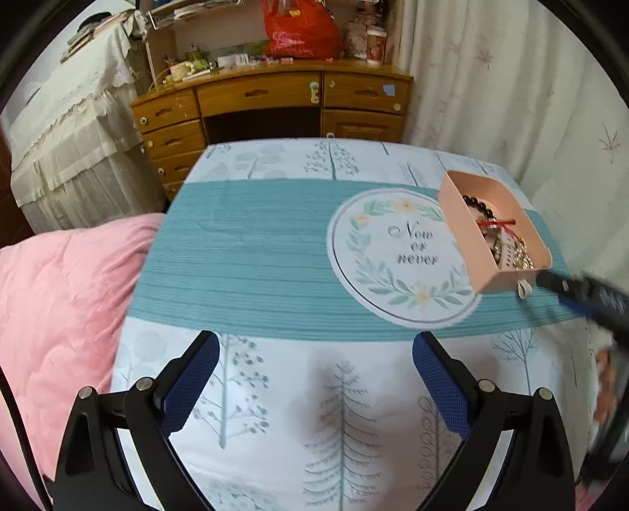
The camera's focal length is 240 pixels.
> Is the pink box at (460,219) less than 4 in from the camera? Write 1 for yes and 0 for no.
0
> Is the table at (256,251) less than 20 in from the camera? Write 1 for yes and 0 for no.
1
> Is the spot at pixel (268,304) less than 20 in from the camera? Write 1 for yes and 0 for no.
1
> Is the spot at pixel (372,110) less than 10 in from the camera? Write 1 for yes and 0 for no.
0
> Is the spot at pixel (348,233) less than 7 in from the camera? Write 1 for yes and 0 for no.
0
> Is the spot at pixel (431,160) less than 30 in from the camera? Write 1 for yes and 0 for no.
1
